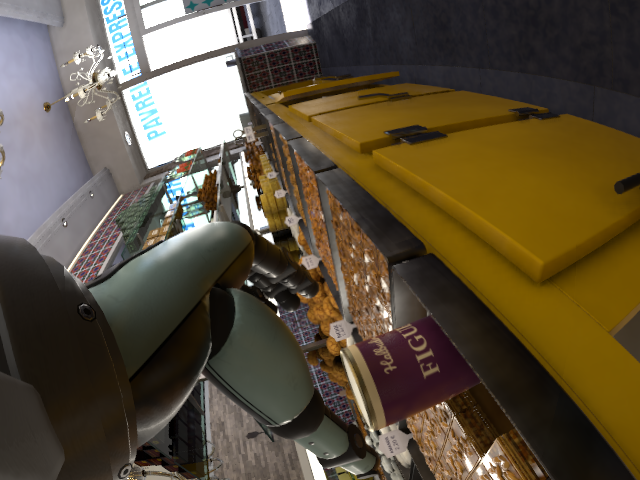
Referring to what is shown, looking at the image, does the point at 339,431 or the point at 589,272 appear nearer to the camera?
the point at 339,431

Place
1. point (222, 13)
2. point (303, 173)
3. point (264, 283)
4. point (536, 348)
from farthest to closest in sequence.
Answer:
point (222, 13)
point (303, 173)
point (536, 348)
point (264, 283)

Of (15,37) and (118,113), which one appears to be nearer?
(15,37)

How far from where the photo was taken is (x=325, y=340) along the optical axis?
111.6cm

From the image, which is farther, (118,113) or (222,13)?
(222,13)

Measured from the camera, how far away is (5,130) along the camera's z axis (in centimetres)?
165.9

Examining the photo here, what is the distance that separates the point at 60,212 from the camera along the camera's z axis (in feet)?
6.997

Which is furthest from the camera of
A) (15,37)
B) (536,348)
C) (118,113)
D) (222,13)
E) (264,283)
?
(222,13)

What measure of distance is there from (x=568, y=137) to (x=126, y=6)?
440.0 centimetres

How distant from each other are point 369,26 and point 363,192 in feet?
7.179

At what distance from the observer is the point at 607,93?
653 mm

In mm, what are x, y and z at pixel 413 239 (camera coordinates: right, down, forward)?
(95, -1, 321)

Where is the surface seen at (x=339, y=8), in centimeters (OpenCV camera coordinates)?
(17.0, -202.3, 235.4)

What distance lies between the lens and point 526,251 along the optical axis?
28.9 centimetres

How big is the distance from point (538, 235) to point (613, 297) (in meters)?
0.112

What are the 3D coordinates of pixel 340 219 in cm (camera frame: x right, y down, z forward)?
(3.3, -3.3, 51.9)

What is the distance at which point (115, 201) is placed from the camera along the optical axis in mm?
3269

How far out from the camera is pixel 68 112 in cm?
275.3

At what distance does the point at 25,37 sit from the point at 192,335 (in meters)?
3.942

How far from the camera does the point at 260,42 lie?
3.404 m

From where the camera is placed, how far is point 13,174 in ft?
5.758

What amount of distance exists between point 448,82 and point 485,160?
123.5 centimetres

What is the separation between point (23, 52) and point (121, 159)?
5.738 feet
